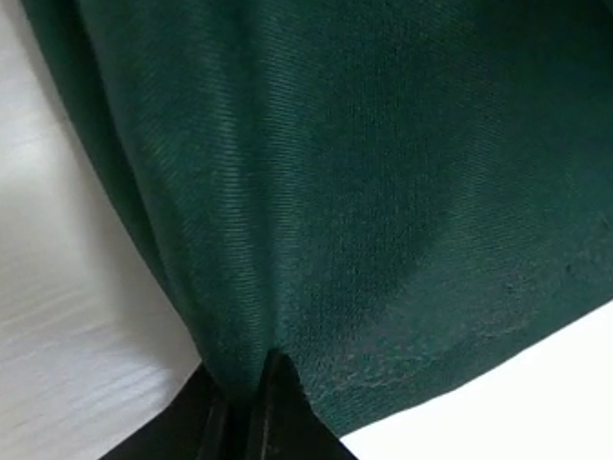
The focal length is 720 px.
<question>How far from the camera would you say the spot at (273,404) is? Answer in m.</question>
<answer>0.107 m.</answer>
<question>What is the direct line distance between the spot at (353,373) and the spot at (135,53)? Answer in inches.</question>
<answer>~3.8 in</answer>
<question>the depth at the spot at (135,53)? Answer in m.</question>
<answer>About 0.099 m from the camera.</answer>
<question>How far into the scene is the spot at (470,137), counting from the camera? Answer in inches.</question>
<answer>5.8 in, roughly.</answer>
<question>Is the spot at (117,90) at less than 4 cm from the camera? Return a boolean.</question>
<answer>False</answer>
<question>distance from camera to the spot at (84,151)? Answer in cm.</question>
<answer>10.4 cm, roughly.</answer>
